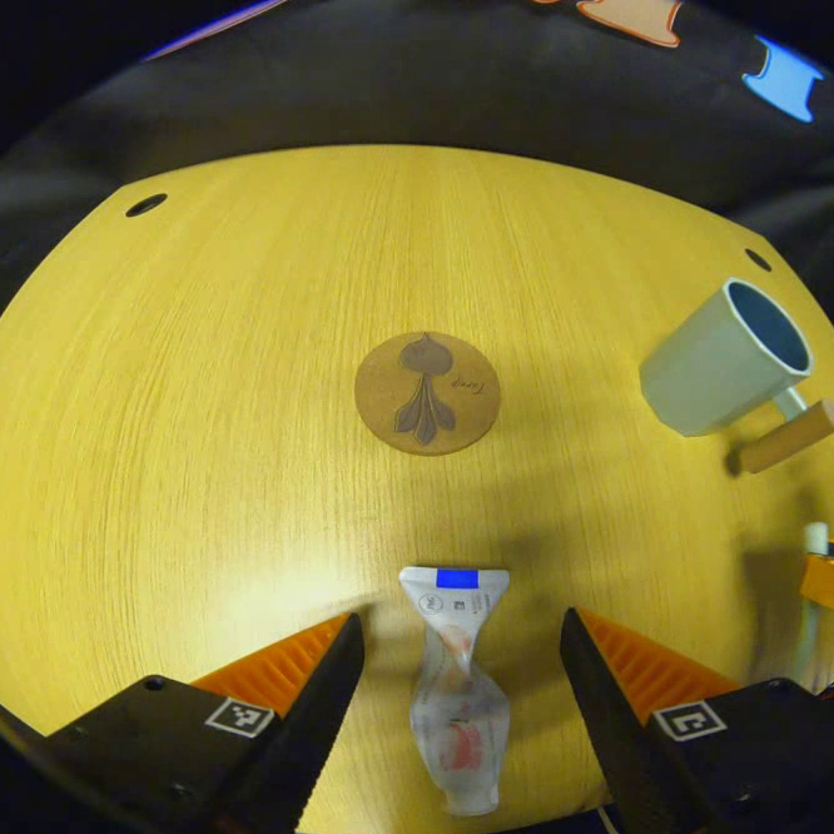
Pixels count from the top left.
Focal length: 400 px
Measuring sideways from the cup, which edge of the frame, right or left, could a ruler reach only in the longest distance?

left

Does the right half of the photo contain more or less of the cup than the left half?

more

